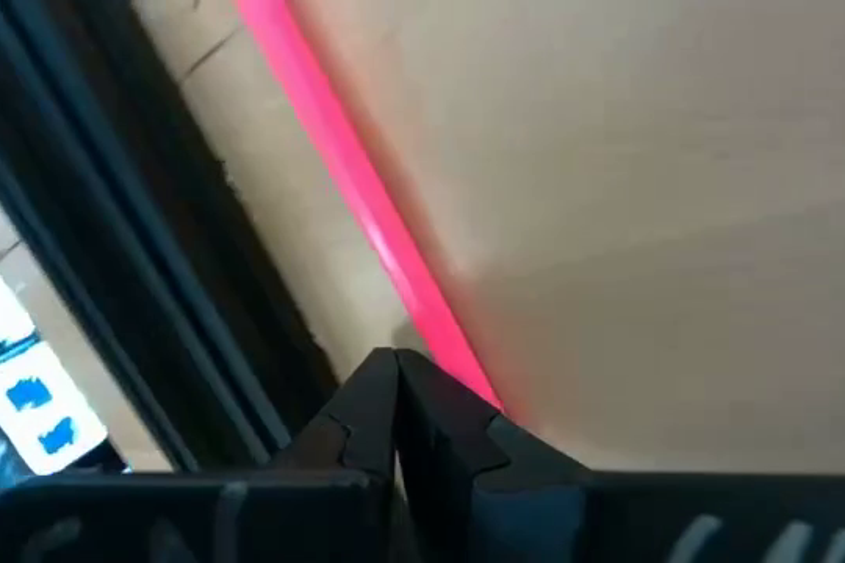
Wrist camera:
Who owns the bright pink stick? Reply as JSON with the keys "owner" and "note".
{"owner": null, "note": "The photo doesn't show who owns the pink stick, so I can't tell."}
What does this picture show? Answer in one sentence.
A black gripper is next to a bright pink stick on a pale beige surface, with a dark rail and a white item with blue marks to the left.
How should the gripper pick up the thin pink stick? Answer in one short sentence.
Close the jaws gently across its narrow width so it doesn't roll or slip.
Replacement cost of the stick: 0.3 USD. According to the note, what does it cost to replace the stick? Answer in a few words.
0.3 USD
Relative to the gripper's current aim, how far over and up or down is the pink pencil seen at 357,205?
0.010 m left and 0.038 m up
